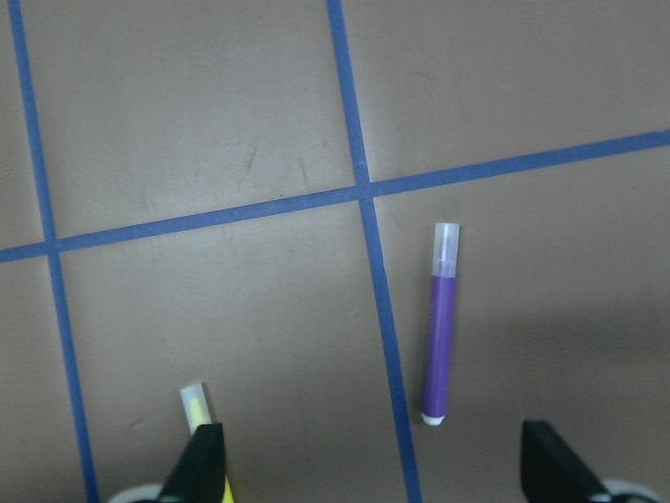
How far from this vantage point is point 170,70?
0.35 m

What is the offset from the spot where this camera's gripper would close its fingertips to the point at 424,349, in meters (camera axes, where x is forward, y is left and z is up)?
(0.175, -0.047, -0.010)

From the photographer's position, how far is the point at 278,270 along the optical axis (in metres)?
0.35

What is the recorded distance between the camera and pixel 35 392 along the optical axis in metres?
0.37

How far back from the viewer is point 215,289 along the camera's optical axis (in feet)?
1.15

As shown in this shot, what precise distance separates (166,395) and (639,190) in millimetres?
358

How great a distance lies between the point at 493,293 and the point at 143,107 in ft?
0.93

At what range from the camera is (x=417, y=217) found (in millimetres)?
334

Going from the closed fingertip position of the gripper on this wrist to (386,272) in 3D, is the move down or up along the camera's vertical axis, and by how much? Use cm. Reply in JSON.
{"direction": "up", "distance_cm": 4.3}

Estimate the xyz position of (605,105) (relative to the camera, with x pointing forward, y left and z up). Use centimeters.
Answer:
(31.7, -17.5, 9.6)

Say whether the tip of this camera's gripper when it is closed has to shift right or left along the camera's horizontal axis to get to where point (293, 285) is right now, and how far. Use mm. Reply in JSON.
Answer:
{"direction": "left", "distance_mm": 44}

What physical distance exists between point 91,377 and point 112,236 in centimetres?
10.8

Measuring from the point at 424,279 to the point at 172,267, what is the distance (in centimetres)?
18.2

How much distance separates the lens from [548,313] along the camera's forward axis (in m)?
0.33

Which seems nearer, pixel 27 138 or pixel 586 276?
pixel 586 276

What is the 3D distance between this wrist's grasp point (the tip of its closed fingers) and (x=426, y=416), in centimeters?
18.4

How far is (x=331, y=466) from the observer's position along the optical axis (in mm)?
344

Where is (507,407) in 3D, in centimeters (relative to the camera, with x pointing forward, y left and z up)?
(33.0, -11.4, -10.6)

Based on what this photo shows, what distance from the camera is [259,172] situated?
0.35 m

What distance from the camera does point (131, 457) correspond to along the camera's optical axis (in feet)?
1.19

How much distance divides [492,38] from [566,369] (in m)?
0.23

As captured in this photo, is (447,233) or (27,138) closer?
(447,233)

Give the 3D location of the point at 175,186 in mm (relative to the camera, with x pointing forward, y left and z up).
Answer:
(353, 119, 47)

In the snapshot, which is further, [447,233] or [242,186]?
[242,186]

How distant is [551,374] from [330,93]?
244 millimetres
